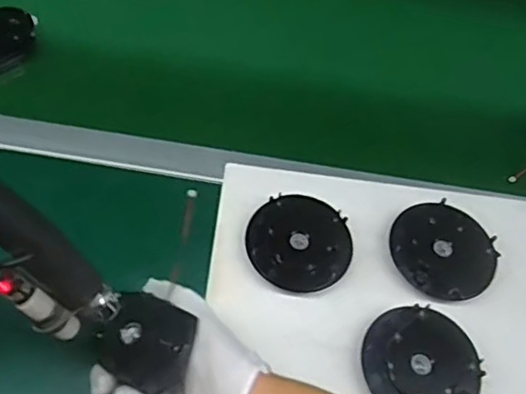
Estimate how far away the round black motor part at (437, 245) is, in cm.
54.9
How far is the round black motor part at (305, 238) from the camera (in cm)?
54.5
